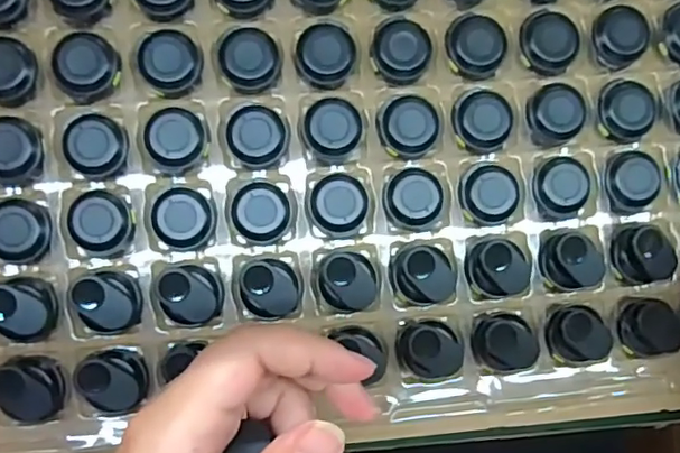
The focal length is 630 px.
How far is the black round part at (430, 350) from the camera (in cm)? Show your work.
Opposite edges: (395, 350), (463, 350)
Actual span ≈ 3.3 cm
Span in pixels = 463 − 395 = 68 px
Depth = focal length × actual span / span in pixels = 630 × 3.3 / 68 = 30.6 cm
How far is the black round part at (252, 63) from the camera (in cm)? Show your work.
Opposite edges: (217, 59), (280, 59)
Actual span ≈ 3.0 cm
Span in pixels = 280 − 217 = 63 px
Depth = focal length × actual span / span in pixels = 630 × 3.0 / 63 = 30.0 cm
